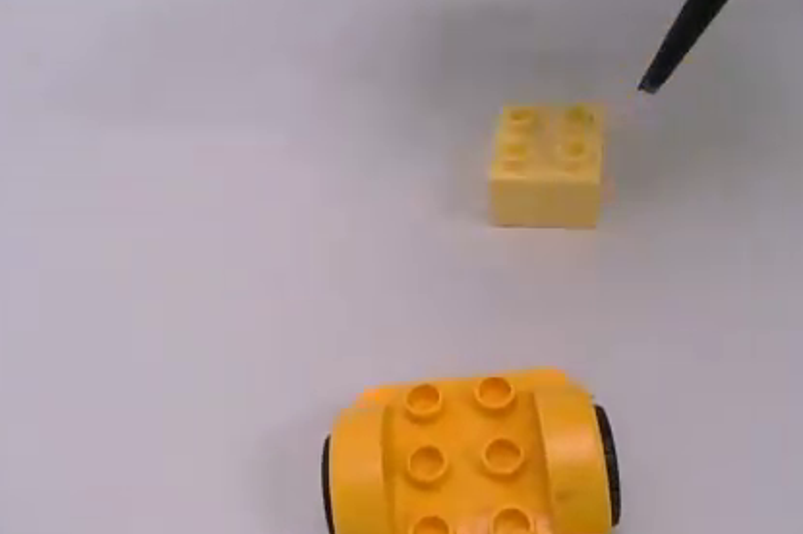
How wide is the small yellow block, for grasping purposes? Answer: about 31 mm
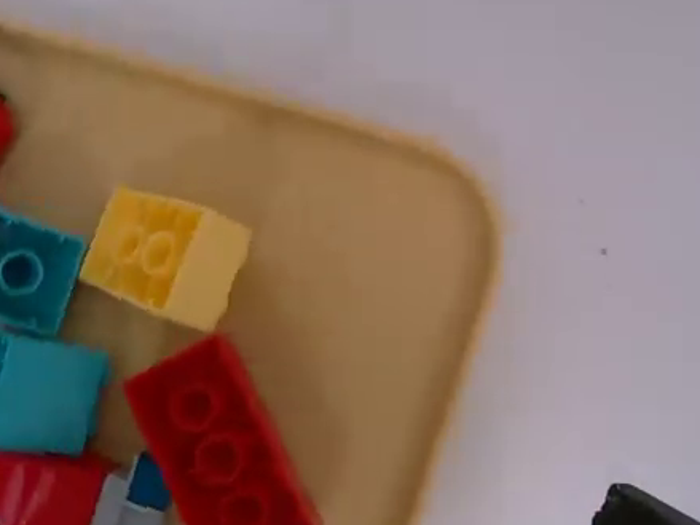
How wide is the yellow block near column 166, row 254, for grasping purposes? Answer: about 32 mm
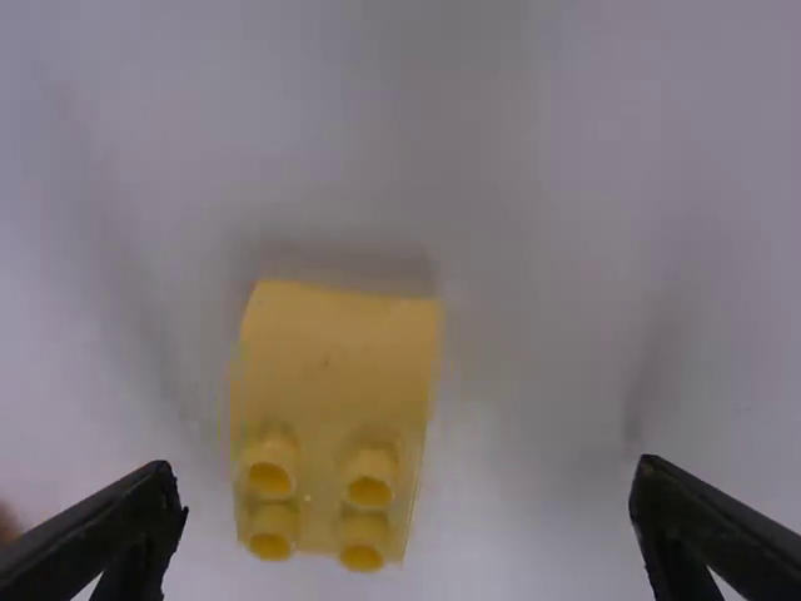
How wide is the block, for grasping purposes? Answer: about 32 mm
